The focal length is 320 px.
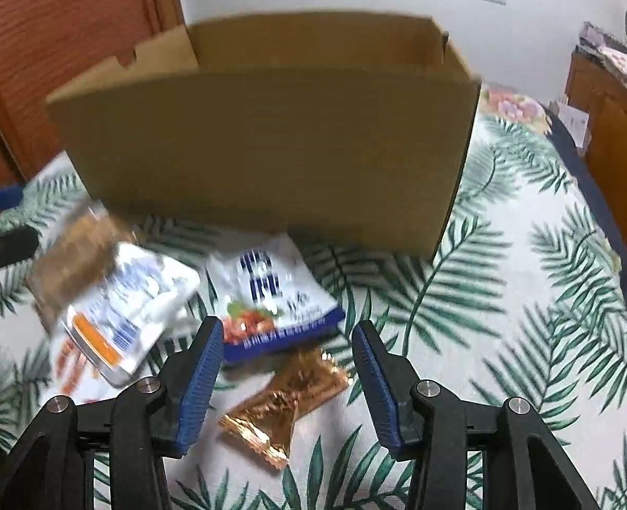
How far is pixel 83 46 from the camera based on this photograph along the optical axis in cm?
60.8

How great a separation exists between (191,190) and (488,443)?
0.221 metres

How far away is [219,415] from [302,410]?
1.71 inches

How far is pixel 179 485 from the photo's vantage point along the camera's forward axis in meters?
0.120

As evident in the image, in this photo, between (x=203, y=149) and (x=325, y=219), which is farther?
(x=325, y=219)

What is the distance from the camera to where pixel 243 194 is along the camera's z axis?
0.664 ft

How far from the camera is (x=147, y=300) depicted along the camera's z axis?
6.59 inches

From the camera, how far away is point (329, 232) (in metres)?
0.211

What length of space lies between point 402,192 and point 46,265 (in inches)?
9.42

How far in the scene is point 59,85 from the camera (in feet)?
1.902

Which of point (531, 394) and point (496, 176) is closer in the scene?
point (531, 394)

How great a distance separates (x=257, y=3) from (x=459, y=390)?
86.81 inches

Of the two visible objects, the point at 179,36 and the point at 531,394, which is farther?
the point at 179,36

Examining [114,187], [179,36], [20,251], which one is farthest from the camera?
[179,36]

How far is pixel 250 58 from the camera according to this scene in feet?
1.109

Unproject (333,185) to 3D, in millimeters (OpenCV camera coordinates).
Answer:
(12, -39, 178)

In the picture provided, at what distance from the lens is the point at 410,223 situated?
186 mm

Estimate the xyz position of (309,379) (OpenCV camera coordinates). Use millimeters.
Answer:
(-1, 63, 155)

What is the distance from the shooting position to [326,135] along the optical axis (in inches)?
6.02

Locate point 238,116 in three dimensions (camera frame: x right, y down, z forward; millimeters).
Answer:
(-38, -73, 154)

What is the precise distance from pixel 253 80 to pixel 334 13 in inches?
9.31

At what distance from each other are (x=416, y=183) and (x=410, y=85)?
0.056 meters

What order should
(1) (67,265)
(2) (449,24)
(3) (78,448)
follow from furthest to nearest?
1. (2) (449,24)
2. (1) (67,265)
3. (3) (78,448)
